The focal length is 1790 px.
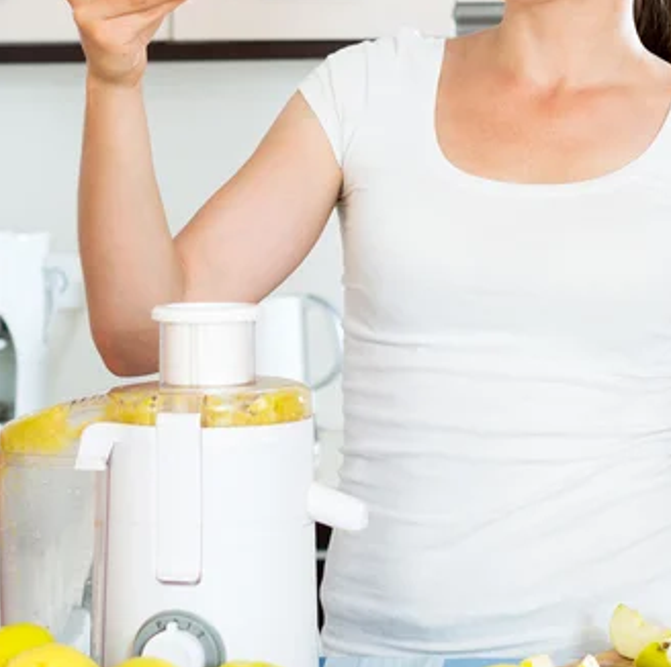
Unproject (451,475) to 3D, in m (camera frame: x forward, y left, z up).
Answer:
(1.42, -0.09, -0.11)

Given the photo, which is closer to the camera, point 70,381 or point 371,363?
point 371,363

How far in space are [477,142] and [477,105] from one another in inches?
1.7

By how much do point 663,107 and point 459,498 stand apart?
382mm

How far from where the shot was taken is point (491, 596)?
4.59ft

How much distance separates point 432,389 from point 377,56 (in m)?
0.31

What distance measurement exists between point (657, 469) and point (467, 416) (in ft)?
0.54

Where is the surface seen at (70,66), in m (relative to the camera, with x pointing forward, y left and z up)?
(2.91, 0.43, 0.43)

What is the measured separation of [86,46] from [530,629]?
554 mm

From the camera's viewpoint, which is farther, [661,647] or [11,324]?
[11,324]

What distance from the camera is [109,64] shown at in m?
1.31

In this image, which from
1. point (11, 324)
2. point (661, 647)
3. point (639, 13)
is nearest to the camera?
point (661, 647)

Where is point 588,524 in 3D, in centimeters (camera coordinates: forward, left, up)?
(141, -20, -15)

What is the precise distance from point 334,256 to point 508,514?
5.01 feet

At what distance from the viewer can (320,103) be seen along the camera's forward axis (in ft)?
4.96

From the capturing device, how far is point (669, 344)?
1.46 metres

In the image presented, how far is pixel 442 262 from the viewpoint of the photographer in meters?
1.44

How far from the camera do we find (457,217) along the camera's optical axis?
4.76ft

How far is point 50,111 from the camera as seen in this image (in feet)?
9.58

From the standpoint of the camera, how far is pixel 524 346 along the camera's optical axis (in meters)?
1.43

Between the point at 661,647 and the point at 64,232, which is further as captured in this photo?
the point at 64,232

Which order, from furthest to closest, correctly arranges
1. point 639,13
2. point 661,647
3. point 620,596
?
point 639,13 > point 620,596 > point 661,647

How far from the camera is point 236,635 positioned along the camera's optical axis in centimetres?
102
